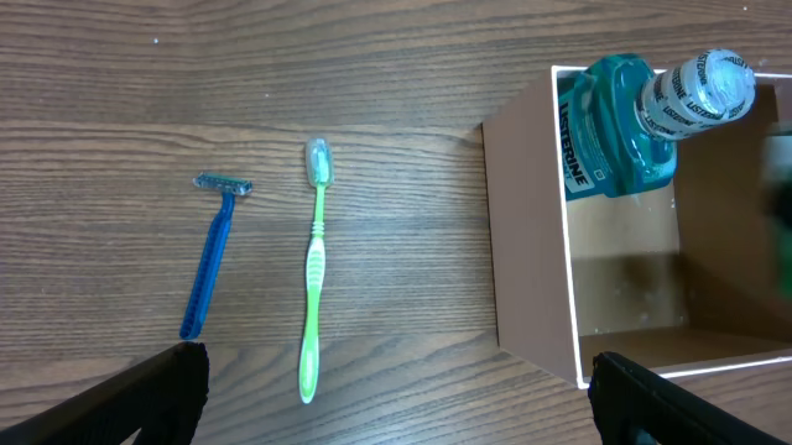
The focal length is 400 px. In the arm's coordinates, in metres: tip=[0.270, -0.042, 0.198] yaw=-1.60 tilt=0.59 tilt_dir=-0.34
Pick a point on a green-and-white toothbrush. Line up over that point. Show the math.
Green-and-white toothbrush: pixel (317, 147)
Spot straight below the gripper: (339, 296)
Gap right in the picture ≈ -0.019 m
Gap up in the picture ≈ 0.104 m
Picture right, in the arm's axes = (cos(yaw), sin(yaw)) = (cos(-1.60), sin(-1.60)) = (-0.029, -1.000)
Picture up, in the arm's axes = (-sin(yaw), cos(yaw)) = (1.000, -0.029)
Move = gap right × picture right + gap up × picture up = -0.019 × (-0.029, -1.000) + 0.104 × (1.000, -0.029) = (0.105, 0.016) m
New position = tip + move = (0.270, -0.042) + (0.105, 0.016) = (0.375, -0.026) m
Length of the move = √(0.105² + 0.016²) = 0.106 m
Lined up before moving (within 0.02 m)? 0.106 ≥ 0.02, so no
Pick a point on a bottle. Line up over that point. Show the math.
Bottle: pixel (631, 110)
Spot straight below the gripper: (339, 296)
Gap right in the picture ≈ 0.130 m
Gap up in the picture ≈ 0.100 m
Picture right, in the arm's axes = (cos(yaw), sin(yaw)) = (cos(-1.60), sin(-1.60)) = (-0.029, -1.000)
Picture up, in the arm's axes = (-sin(yaw), cos(yaw)) = (1.000, -0.029)
Move = gap right × picture right + gap up × picture up = 0.130 × (-0.029, -1.000) + 0.100 × (1.000, -0.029) = (0.096, -0.133) m
New position = tip + move = (0.270, -0.042) + (0.096, -0.133) = (0.366, -0.175) m
Length of the move = √(0.096² + (-0.133)²) = 0.164 m
Lined up before moving (within 0.02 m)? 0.164 ≥ 0.02, so no
